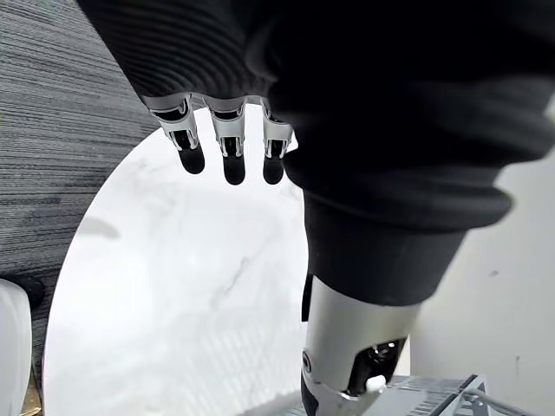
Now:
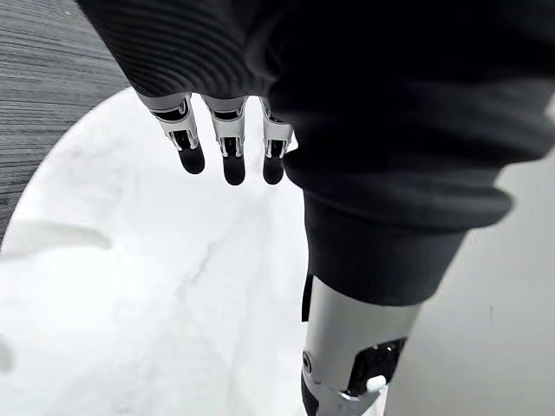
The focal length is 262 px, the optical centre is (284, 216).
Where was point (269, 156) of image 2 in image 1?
on the gripper
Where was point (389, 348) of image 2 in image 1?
on the gripper
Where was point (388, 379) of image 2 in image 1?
on the gripper
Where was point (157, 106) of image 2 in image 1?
on the gripper
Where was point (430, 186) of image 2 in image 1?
on the gripper
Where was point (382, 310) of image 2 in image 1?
on the gripper
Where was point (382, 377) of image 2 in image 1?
on the gripper
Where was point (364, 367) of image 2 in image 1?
on the gripper
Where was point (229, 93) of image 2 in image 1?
on the gripper
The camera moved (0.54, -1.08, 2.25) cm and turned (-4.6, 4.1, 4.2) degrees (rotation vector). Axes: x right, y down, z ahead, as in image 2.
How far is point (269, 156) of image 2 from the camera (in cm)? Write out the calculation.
In image 1: it moves with the camera, so can't triangulate
Depth ≈ 16.4 cm
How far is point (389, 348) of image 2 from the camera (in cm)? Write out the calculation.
In image 1: it moves with the camera, so can't triangulate
Depth ≈ 6.8 cm
